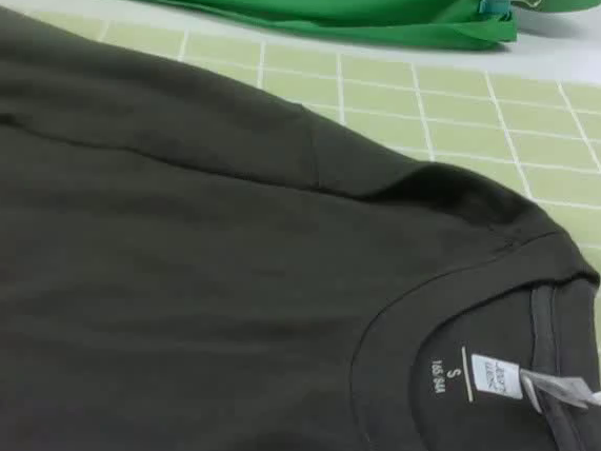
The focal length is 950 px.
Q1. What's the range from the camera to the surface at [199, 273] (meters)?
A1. 0.400 m

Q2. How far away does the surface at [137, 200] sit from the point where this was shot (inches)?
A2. 17.3 in

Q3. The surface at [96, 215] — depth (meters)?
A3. 0.425 m

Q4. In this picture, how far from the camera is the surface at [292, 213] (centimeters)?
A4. 44.9 cm

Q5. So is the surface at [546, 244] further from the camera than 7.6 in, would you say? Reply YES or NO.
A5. YES

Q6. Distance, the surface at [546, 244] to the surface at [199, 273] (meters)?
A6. 0.157 m

